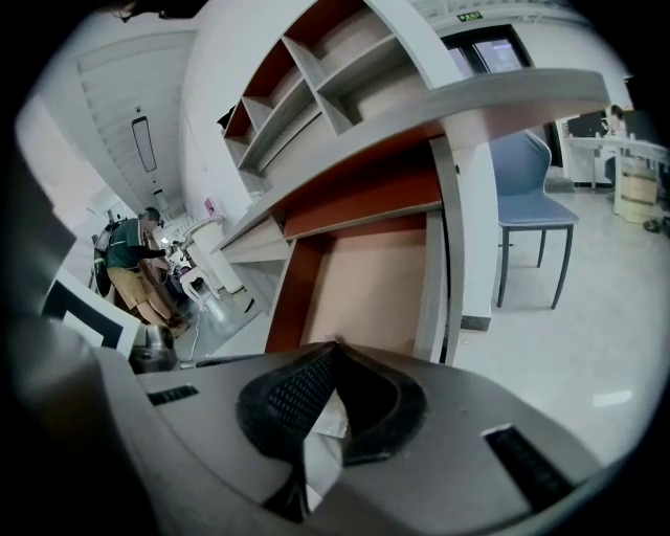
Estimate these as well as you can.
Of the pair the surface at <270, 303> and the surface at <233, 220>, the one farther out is the surface at <233, 220>.
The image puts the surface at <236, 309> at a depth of one hundred seven centimetres.
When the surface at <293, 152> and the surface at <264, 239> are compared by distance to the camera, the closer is the surface at <264, 239>.
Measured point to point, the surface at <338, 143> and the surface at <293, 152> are seventy-one centimetres apart.
